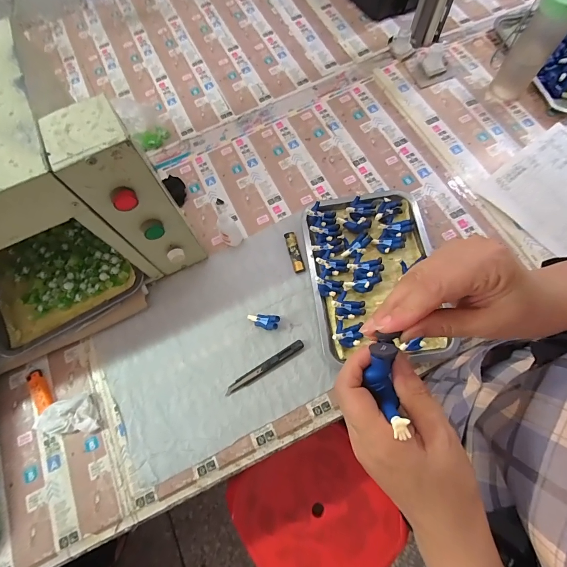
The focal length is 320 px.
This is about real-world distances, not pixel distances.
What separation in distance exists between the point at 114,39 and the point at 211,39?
10.29 inches

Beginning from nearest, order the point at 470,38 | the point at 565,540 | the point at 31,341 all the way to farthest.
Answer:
1. the point at 565,540
2. the point at 31,341
3. the point at 470,38

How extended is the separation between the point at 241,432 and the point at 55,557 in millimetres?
300

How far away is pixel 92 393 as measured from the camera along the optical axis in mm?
520

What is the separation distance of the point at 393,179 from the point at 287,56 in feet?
1.36

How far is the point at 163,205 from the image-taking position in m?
0.44

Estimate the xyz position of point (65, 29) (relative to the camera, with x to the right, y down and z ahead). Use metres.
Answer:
(-0.569, -0.665, 0.834)

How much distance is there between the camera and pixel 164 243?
0.51m

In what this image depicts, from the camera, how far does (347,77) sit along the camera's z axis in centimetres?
71.4

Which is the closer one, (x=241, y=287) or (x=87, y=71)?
(x=241, y=287)

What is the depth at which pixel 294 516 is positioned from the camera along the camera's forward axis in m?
0.63

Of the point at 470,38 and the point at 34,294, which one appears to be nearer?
the point at 34,294

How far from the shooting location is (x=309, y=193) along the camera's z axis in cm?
62.7

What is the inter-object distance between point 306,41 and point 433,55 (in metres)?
0.29

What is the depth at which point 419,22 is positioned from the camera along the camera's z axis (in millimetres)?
679

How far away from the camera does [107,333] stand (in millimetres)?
552

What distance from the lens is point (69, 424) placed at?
0.49 m

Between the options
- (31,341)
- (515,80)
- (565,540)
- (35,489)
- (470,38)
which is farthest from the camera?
(470,38)

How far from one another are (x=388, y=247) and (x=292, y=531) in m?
0.57

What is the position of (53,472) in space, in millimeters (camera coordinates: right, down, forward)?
(-348, 286, 482)

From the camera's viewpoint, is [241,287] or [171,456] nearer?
[171,456]

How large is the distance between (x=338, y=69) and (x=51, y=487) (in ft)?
3.11

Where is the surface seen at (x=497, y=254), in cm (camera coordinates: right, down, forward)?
(12.2, -1.7, 18.3)
